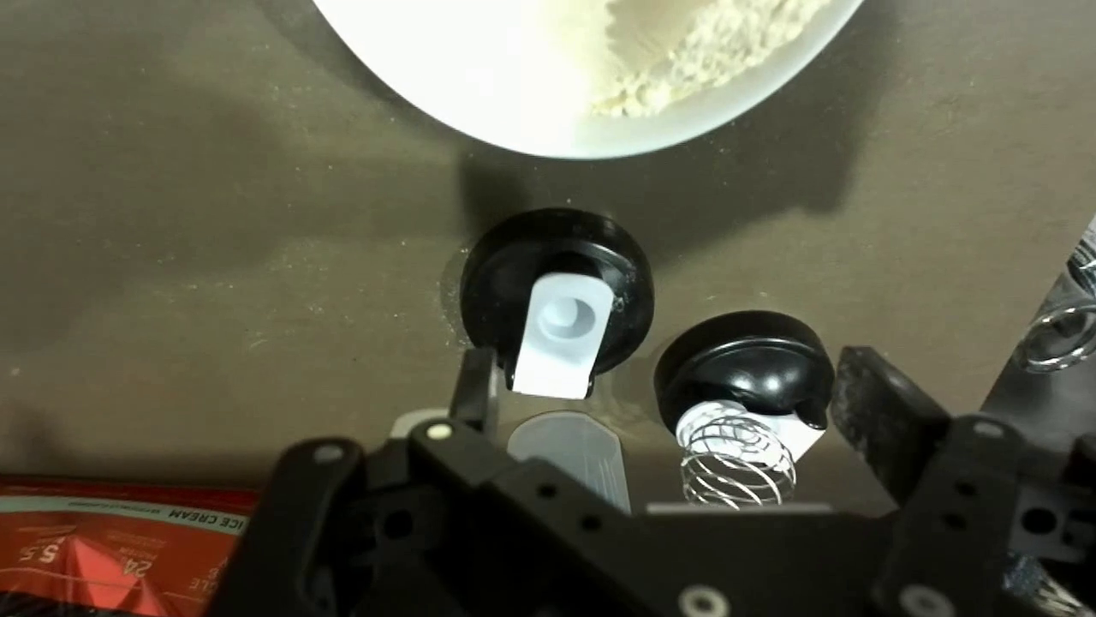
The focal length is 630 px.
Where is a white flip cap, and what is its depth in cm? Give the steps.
Pixel: (568, 296)
Edges: (525, 328), (600, 344)
Size in the image = √((600 − 525)² + (344 − 328)²) = 77 px
Actual size ≈ 3.4 cm
Distance from the camera = focal length × actual size ÷ size in the image = 630 × 3.4 ÷ 77 = 27.8 cm
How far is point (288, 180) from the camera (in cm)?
27.9
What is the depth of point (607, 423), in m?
0.389
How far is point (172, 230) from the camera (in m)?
0.296
